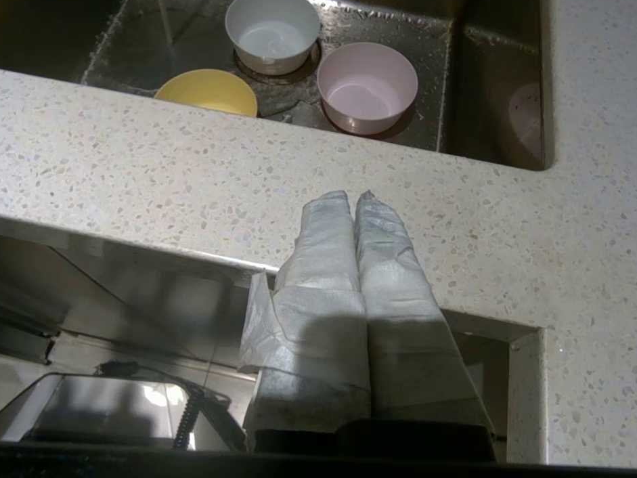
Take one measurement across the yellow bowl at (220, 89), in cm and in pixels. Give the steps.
True span ≈ 10.8 cm
Opposite edges: (168, 80), (255, 96)
Span in the image = √((255 − 168)² + (96 − 80)²) = 88 px
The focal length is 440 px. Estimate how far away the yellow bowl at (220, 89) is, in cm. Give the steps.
Distance = focal length × true span ÷ span in the image = 440 × 10.8 ÷ 88 = 54.0 cm
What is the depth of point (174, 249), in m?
0.24
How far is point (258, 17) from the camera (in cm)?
61.3
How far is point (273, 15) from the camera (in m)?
0.61
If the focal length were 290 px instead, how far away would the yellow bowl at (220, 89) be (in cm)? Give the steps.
Distance = focal length × true span ÷ span in the image = 290 × 10.8 ÷ 88 = 35.6 cm
